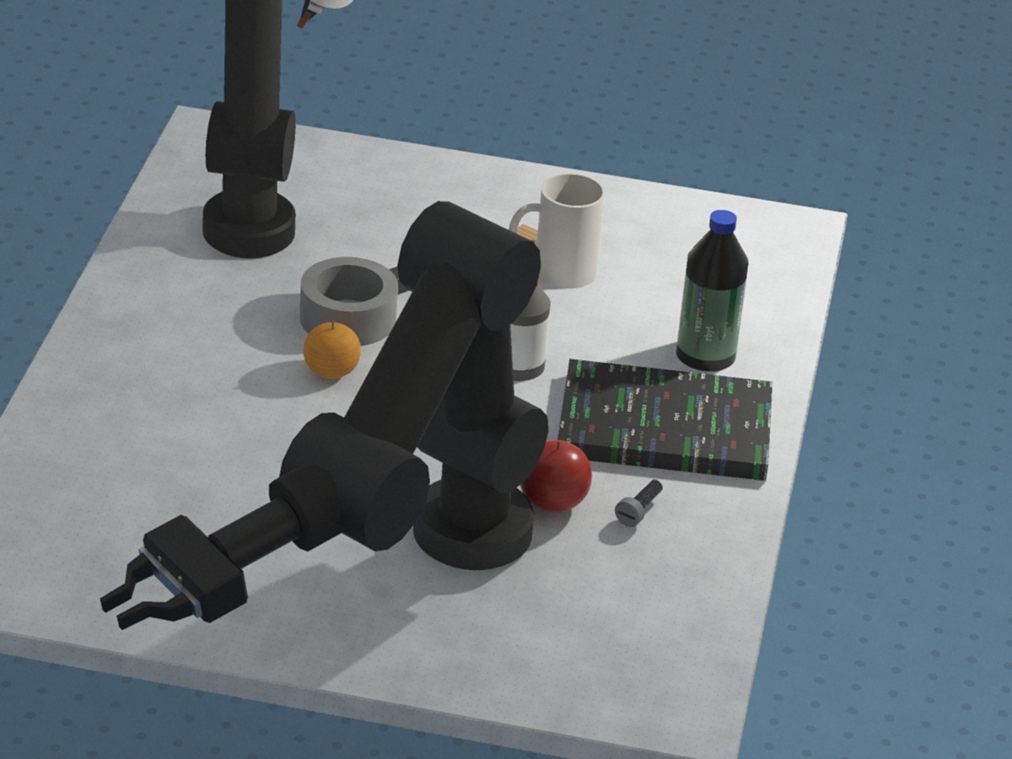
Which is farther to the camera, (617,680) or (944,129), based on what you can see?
(944,129)

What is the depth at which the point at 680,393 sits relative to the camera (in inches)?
133.12

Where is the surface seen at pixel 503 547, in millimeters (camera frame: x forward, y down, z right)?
(3132, 170, -2)

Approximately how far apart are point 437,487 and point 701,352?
15.98 inches

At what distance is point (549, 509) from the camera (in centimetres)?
320.8

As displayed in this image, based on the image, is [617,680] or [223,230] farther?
[223,230]

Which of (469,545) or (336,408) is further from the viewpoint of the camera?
(336,408)

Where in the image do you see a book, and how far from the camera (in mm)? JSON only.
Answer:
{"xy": [668, 419], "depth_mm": 3341}

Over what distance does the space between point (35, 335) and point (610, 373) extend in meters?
1.428

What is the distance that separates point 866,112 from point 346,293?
6.416 ft

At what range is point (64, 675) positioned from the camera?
3972mm

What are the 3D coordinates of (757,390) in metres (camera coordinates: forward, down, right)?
(3.396, 0.012, 0.277)

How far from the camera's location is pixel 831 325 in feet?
15.540

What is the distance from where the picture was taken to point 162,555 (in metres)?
2.730

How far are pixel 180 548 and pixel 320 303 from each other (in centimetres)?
73.9

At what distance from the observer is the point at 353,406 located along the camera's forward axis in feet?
9.294

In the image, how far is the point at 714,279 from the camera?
3383 mm

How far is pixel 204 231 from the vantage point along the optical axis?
141.42 inches
